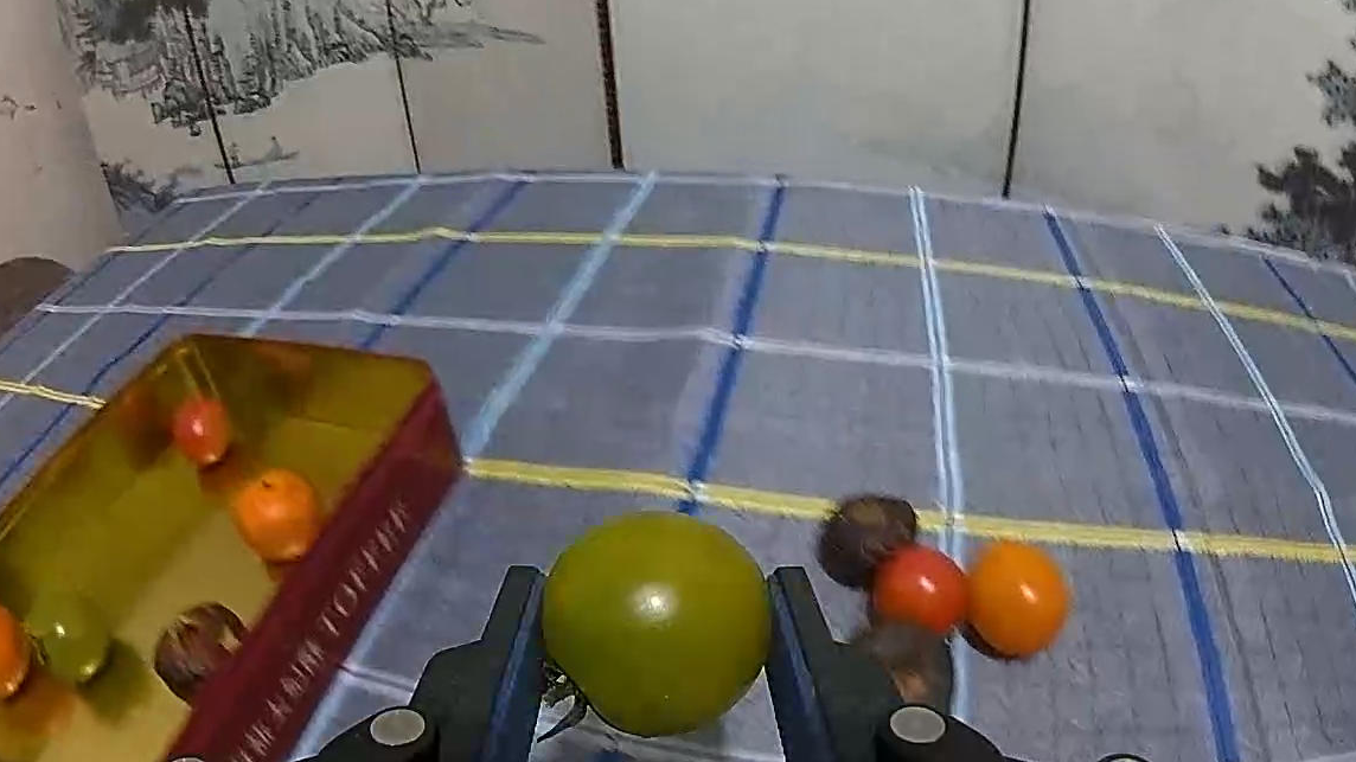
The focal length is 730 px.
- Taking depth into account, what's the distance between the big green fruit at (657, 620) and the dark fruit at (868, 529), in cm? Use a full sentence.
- The distance of the big green fruit at (657, 620) from the dark fruit at (868, 529) is about 16.3 cm.
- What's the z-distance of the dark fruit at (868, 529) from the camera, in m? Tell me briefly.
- The depth of the dark fruit at (868, 529) is 0.242 m.
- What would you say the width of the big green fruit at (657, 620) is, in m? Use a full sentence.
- The big green fruit at (657, 620) has a width of 0.032 m.
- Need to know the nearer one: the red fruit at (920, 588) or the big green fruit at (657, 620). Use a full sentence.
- The red fruit at (920, 588) and the big green fruit at (657, 620) differ in depth, and the closer of them is the big green fruit.
